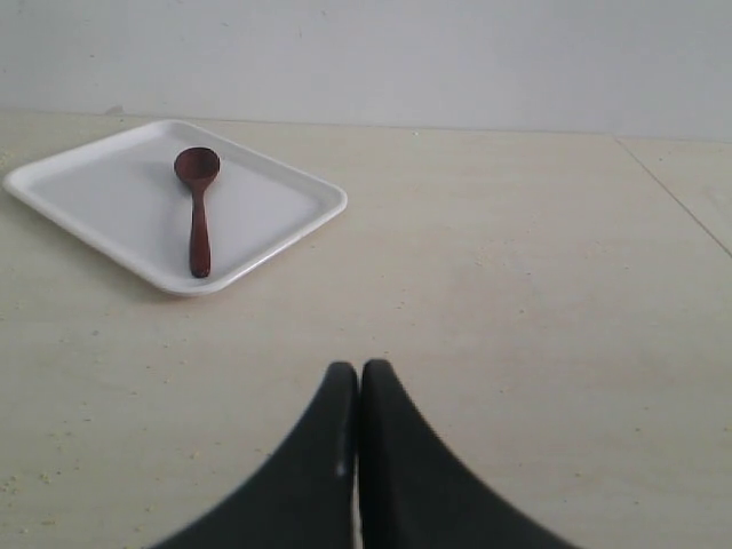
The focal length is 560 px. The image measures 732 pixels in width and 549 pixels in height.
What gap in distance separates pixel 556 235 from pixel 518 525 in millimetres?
466

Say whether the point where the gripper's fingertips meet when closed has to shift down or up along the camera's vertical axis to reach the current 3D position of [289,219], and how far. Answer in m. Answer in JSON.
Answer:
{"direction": "up", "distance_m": 0.059}

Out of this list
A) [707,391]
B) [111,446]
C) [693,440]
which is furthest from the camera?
[707,391]

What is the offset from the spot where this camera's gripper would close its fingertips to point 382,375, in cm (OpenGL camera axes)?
(0.4, 0.8, 1.3)

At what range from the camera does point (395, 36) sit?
0.614 metres

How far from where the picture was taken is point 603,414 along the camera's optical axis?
1.118 ft

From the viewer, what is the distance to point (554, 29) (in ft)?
2.033

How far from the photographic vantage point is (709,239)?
0.514m

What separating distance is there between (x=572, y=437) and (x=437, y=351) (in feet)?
0.309

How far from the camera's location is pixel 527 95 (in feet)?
2.187

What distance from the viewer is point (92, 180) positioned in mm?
520

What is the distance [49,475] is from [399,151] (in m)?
0.449

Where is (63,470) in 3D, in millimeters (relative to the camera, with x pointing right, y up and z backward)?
(-152, -111, -288)

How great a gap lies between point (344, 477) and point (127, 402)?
11.36 inches

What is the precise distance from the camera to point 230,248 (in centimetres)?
44.9

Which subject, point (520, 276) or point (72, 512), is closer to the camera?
point (72, 512)

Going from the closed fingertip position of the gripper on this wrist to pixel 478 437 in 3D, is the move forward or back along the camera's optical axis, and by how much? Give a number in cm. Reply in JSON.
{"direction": "forward", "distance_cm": 20.0}

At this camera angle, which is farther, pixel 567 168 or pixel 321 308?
pixel 567 168

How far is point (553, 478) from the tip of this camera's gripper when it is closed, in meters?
0.227

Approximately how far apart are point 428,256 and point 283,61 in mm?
304

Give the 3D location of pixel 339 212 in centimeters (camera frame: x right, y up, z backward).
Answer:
(-2.1, 3.4, -49.5)

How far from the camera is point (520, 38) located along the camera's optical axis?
2.047 ft

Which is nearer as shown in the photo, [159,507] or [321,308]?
[159,507]

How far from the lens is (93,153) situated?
0.557 m

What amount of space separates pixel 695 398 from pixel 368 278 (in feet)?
0.751

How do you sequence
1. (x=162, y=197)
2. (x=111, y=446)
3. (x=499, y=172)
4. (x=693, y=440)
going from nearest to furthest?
(x=111, y=446) → (x=693, y=440) → (x=162, y=197) → (x=499, y=172)

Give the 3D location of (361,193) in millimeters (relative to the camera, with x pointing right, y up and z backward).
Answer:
(-1, 54, -538)
